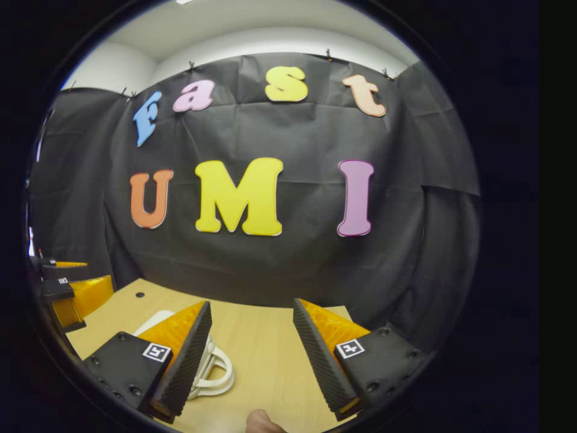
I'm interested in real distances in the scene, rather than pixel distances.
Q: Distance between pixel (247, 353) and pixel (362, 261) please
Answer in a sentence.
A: The vector from pixel (247, 353) to pixel (362, 261) has a length of 57 centimetres.
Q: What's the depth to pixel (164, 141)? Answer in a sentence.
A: In this image, the depth of pixel (164, 141) is roughly 76 centimetres.
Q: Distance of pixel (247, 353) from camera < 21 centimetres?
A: no
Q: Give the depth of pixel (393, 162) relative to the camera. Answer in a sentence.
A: The camera sees pixel (393, 162) at a depth of 72 centimetres.
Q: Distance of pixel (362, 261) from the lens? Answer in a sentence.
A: Looking through the camera, pixel (362, 261) is about 74 centimetres away.
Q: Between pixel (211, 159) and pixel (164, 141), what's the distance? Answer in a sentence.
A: Measured in 3D, the distance from pixel (211, 159) to pixel (164, 141) is 32 centimetres.
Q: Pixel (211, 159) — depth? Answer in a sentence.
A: The z-distance from the camera to pixel (211, 159) is 73 centimetres.
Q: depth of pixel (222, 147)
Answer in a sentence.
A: From where the picture was taken, pixel (222, 147) is about 72 centimetres away.
